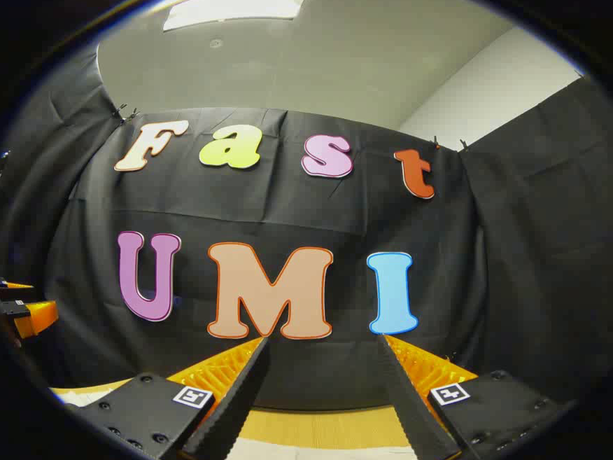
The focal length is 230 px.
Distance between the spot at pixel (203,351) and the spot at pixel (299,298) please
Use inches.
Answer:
Around 14.3 in.
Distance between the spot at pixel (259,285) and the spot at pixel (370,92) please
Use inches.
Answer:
Around 76.9 in.
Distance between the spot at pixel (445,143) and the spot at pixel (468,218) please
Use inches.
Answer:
Around 33.2 in.
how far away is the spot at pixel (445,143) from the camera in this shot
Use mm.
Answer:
It's 1267 mm away.
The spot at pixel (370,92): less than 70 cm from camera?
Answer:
No
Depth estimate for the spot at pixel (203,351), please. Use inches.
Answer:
I'd say 21.0 in.
